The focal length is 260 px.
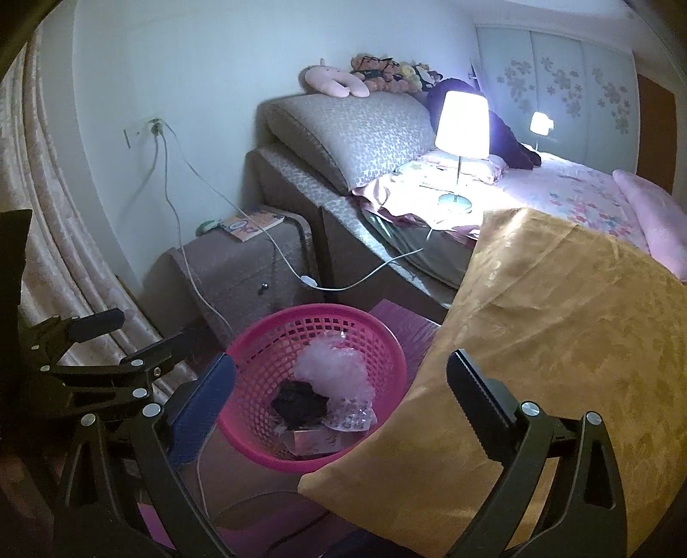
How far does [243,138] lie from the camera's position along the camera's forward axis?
937 mm

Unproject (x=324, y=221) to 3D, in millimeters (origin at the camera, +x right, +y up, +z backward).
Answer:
(-58, 206, -884)

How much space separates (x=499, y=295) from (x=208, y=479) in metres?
0.906

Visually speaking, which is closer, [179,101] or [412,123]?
[179,101]

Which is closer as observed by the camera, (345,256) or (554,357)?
(554,357)

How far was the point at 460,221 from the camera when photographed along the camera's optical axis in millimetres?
686

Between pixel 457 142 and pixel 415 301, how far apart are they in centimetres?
47.7

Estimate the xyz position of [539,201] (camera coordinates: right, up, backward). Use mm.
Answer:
(714, 291, -721)

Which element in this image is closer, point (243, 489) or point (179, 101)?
point (243, 489)

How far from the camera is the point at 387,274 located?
794mm

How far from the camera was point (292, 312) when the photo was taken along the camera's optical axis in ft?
1.090

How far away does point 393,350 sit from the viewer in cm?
26.2

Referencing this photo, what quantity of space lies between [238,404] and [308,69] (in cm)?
136.8

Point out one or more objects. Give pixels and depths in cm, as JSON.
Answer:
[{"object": "gold cushion", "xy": [558, 344], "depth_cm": 16.3}]

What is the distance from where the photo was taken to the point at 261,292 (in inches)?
34.15

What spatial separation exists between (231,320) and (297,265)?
0.299 meters

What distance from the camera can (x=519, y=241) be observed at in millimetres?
282

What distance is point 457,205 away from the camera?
0.744 metres
